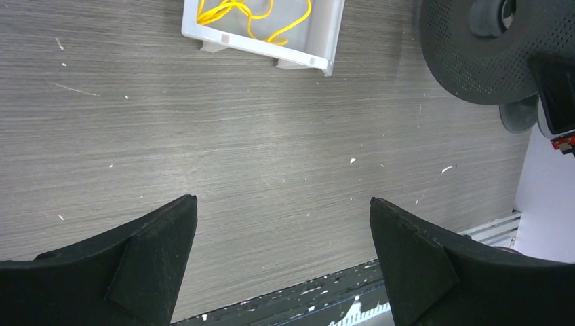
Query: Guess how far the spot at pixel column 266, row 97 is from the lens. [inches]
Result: I'd say 14.2 in.
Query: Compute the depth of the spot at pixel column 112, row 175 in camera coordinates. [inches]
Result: About 12.1 in.
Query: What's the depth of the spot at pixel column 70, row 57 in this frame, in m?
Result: Roughly 0.266 m from the viewpoint.
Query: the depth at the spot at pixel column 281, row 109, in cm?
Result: Its depth is about 37.4 cm.
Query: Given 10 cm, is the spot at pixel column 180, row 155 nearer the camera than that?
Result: No.
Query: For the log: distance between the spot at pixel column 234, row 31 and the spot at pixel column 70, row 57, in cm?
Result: Straight line: 15.9 cm.
